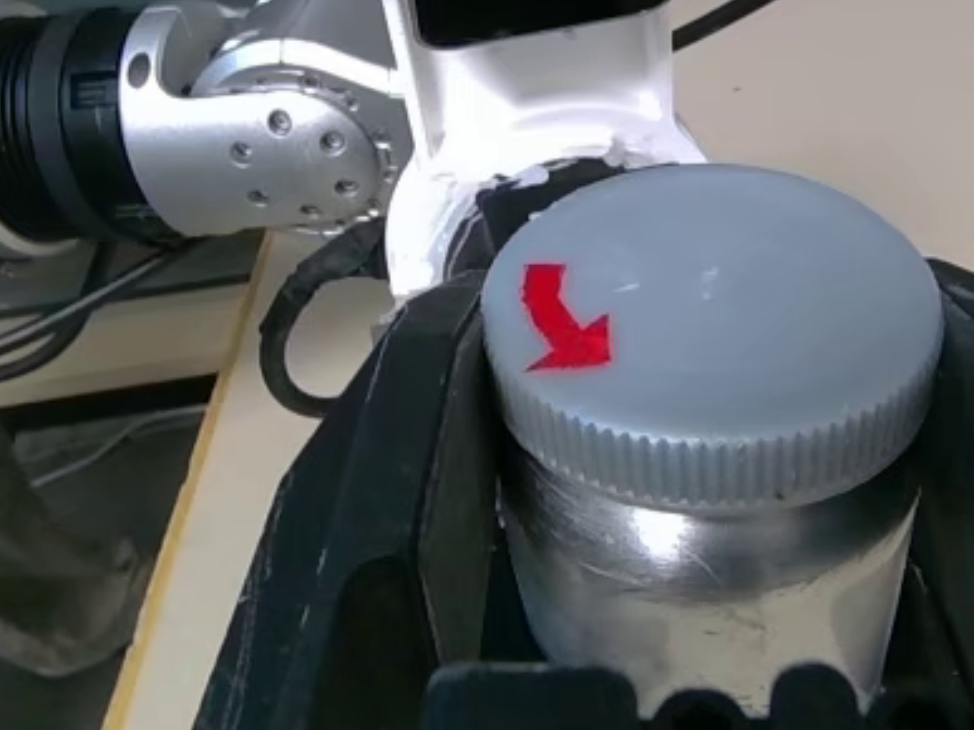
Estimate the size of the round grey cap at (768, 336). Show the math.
Physical span ≈ 5.0 cm
Endpoints: (487, 336), (940, 336)
Span in pixels = 940 - 487 = 453 px
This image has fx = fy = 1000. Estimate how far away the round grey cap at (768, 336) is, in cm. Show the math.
Depth = focal length · physical span / span in pixels = 1000 · 5.0 / 453 = 11.0 cm
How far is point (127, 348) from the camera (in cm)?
126.8
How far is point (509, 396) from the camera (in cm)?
10.6
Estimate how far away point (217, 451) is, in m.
0.318
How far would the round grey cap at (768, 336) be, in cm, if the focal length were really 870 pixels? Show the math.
Depth = focal length · physical span / span in pixels = 870 · 5.0 / 453 = 9.6 cm
